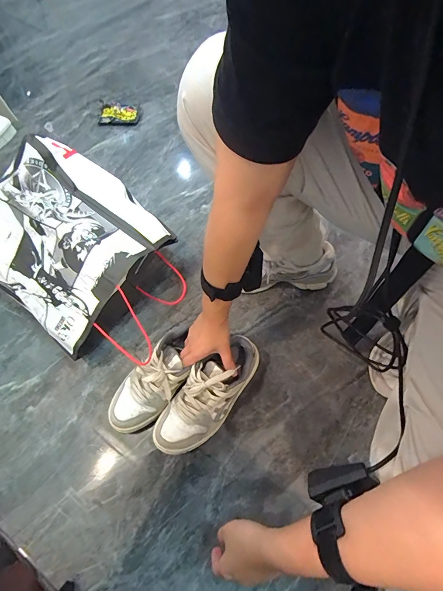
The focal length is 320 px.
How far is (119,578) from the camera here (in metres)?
0.537

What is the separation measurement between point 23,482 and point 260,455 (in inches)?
17.74

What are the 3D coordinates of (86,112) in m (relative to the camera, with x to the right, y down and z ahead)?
(-0.426, -0.577, 1.011)

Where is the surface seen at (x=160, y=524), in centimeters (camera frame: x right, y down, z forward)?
(-10.7, 40.3, 56.4)

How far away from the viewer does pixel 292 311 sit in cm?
71.2

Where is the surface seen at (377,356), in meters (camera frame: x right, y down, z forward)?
(0.305, 0.120, 0.627)

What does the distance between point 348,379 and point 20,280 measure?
682mm

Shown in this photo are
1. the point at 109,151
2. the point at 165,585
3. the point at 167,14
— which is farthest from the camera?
the point at 167,14

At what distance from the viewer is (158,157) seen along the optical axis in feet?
3.090

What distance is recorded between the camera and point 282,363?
673 millimetres

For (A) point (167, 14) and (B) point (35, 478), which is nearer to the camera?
(B) point (35, 478)

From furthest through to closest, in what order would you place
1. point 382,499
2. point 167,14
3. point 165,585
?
point 167,14 > point 165,585 > point 382,499

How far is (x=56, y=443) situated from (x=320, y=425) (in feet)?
1.698

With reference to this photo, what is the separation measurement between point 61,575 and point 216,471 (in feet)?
1.000

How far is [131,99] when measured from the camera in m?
1.018

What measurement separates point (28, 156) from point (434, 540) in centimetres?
74.8

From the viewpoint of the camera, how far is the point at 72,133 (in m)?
0.981

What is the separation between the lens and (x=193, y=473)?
59.2cm

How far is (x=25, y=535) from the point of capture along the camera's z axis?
564 mm

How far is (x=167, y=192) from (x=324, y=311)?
524 mm

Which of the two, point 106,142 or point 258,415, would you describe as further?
point 106,142

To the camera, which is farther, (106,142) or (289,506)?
(106,142)

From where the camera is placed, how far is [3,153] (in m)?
1.004
